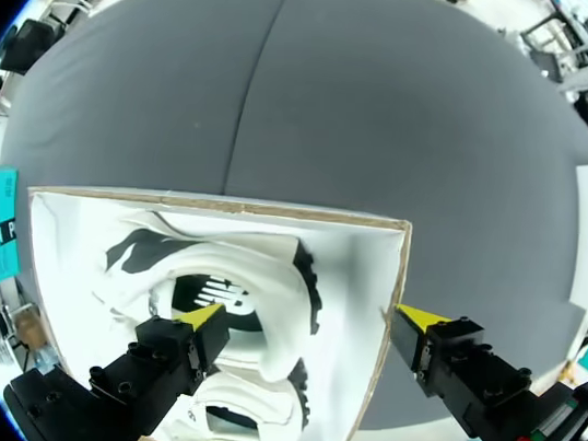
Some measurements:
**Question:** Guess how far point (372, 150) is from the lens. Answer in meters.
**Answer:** 0.203

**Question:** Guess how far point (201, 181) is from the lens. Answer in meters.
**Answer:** 0.214

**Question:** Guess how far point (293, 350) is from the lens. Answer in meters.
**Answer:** 0.151

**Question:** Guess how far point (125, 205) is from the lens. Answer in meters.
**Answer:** 0.117

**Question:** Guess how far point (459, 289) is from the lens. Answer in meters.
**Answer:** 0.210

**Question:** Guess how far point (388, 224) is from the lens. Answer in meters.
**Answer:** 0.107

